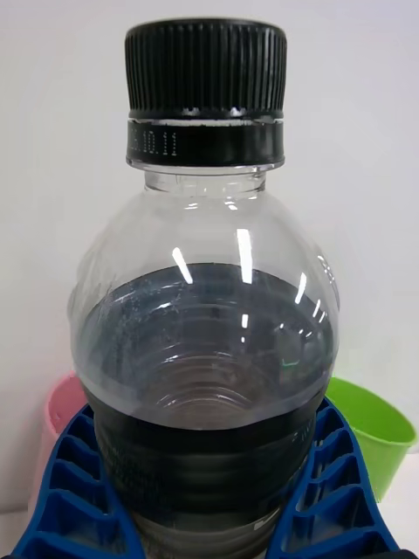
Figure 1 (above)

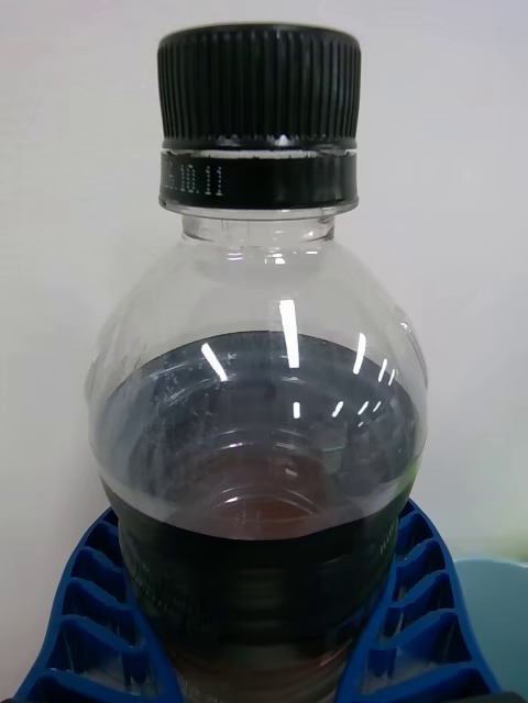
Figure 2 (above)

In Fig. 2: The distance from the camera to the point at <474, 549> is 30.1 centimetres.
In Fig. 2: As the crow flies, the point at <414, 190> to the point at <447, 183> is 1.8 centimetres.
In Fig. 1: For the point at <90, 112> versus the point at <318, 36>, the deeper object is the point at <318, 36>.
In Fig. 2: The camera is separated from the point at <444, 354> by 24.0 centimetres.
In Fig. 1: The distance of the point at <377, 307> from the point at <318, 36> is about 41.1 centimetres.
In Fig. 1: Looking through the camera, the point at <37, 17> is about 29.8 centimetres away.
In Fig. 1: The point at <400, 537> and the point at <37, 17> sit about 87.5 centimetres from each other.
